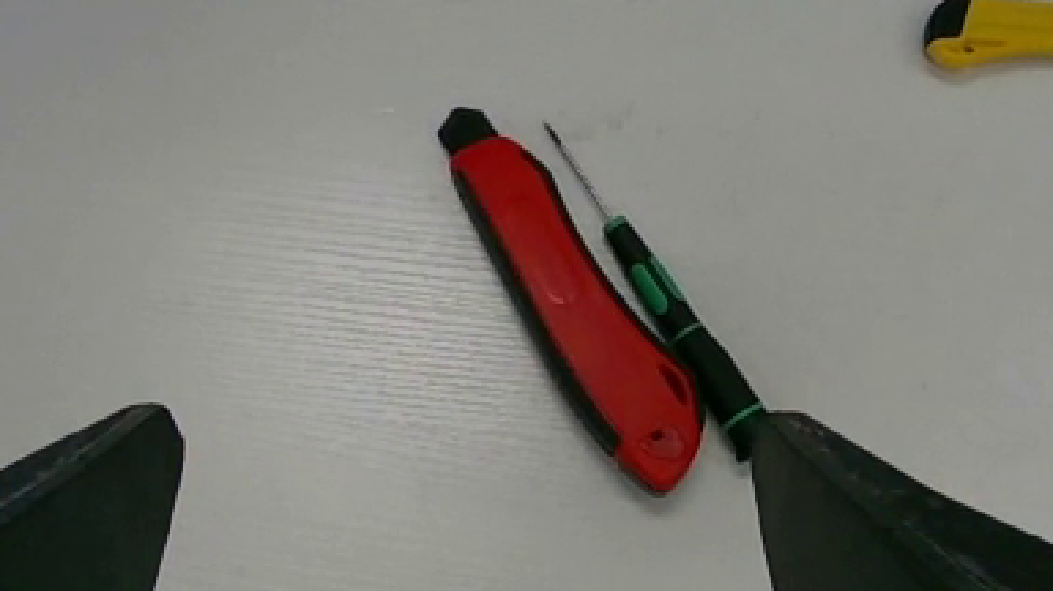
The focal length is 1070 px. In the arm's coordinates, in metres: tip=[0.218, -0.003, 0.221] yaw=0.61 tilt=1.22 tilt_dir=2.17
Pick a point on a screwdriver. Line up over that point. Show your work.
Screwdriver: pixel (728, 400)
Spot straight below the gripper: (465, 579)
Offset right in the picture ≈ 0.086 m
Offset up in the picture ≈ 0.056 m
Picture right, in the arm's axes = (cos(yaw), sin(yaw)) = (cos(0.61), sin(0.61)) = (0.820, 0.573)
Picture up, in the arm's axes = (-sin(yaw), cos(yaw)) = (-0.573, 0.820)
Move = offset right * picture right + offset up * picture up = 0.086 * (0.820, 0.573) + 0.056 * (-0.573, 0.820) = (0.038, 0.095) m
Target = tip + move = (0.218, -0.003) + (0.038, 0.095) = (0.256, 0.092) m
Distance to move = sqrt(0.038^2 + 0.095^2) = 0.102 m
Lined up already (within 0.02 m)? 0.102 >= 0.02, so no
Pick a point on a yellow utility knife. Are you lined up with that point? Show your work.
Yellow utility knife: pixel (972, 31)
Spot straight below the gripper: (465, 579)
Offset right in the picture ≈ 0.190 m
Offset up in the picture ≈ 0.204 m
Picture right, in the arm's axes = (cos(yaw), sin(yaw)) = (cos(0.61), sin(0.61)) = (0.820, 0.573)
Picture up, in the arm's axes = (-sin(yaw), cos(yaw)) = (-0.573, 0.820)
Move = offset right * picture right + offset up * picture up = 0.190 * (0.820, 0.573) + 0.204 * (-0.573, 0.820) = (0.039, 0.276) m
Target = tip + move = (0.218, -0.003) + (0.039, 0.276) = (0.257, 0.273) m
Distance to move = sqrt(0.039^2 + 0.276^2) = 0.279 m
Lined up (within 0.02 m)? 0.279 >= 0.02, so no
